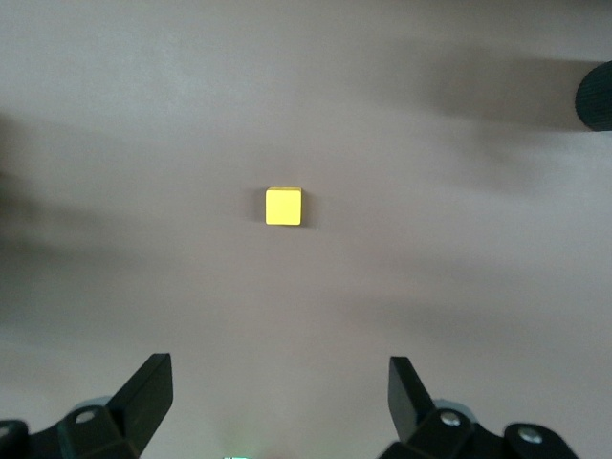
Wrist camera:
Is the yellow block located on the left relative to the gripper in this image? Yes
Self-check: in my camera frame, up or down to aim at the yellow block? Up
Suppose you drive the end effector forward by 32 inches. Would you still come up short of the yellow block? No
